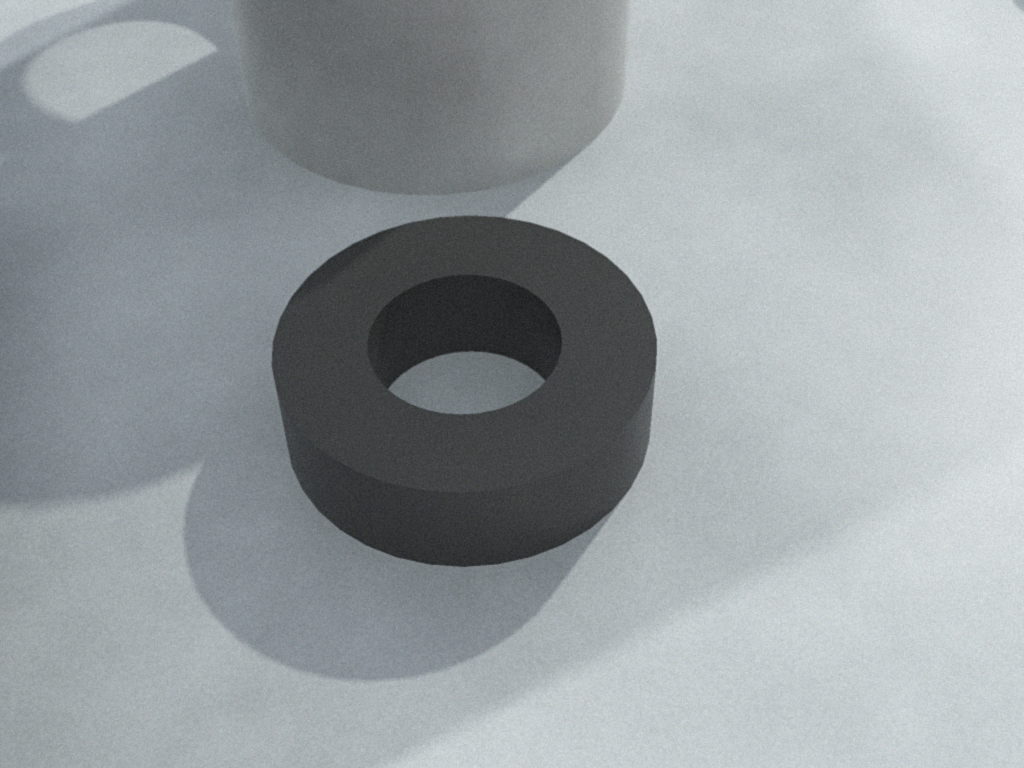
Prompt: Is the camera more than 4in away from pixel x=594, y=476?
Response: Yes

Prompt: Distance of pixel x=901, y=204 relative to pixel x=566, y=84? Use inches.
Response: 2.8

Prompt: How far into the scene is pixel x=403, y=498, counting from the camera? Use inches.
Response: 8.5

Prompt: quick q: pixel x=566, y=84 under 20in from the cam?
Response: Yes

